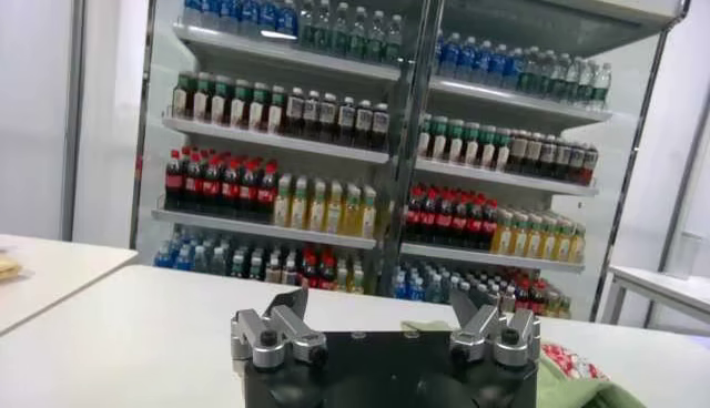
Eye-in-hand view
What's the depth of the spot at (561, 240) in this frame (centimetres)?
About 165.2 cm.
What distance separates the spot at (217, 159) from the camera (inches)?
Estimated at 59.0 in.
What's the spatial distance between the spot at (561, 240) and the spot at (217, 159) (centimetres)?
I'd say 155.8 cm.
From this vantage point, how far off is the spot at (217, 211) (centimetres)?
Looks like 144.3 cm.
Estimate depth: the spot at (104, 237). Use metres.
The camera is 2.037 m from the spot at (104, 237).
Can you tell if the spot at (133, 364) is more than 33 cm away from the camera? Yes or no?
yes
